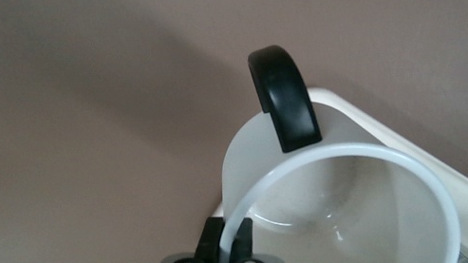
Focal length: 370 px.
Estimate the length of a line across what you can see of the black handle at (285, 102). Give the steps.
Actual size ≈ 4.3 cm
Edge pixels: (267, 48), (300, 147)
Size in the image = √((300 - 267)² + (147 - 48)²) = 104 px
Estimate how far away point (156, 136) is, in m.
0.381
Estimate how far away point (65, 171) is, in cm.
39.1
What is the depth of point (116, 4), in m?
0.358
